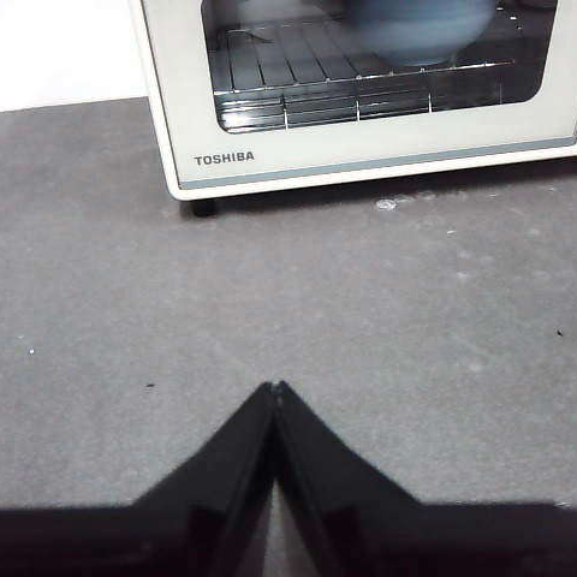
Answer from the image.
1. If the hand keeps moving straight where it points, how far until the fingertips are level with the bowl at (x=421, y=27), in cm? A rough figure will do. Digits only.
29
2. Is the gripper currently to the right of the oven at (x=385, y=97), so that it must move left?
no
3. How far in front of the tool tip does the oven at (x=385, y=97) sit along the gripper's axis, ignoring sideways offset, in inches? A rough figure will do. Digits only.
12
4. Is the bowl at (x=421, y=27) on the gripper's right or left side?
right
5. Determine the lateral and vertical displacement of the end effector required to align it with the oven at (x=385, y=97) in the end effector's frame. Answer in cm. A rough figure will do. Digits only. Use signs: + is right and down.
[8, -6]
